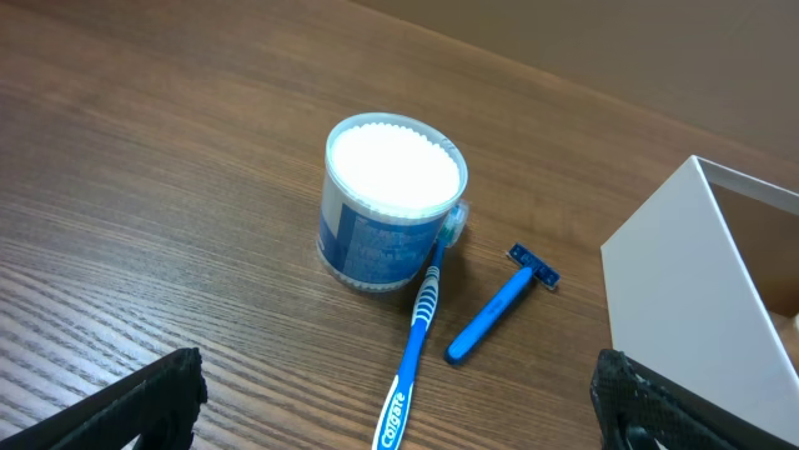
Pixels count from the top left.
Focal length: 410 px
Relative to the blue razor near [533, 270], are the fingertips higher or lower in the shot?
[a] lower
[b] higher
a

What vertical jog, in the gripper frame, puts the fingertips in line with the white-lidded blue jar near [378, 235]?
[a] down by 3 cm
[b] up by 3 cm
a

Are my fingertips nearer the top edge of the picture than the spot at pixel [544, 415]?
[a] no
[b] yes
b

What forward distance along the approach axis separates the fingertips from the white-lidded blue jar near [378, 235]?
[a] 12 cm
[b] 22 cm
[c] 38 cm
a

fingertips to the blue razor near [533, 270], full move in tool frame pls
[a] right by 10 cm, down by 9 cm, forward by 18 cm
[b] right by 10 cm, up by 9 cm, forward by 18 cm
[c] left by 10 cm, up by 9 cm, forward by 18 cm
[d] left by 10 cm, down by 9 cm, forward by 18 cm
a

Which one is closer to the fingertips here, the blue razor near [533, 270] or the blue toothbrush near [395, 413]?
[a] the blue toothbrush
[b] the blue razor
a

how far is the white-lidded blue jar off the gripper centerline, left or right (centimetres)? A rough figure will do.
left by 1 cm

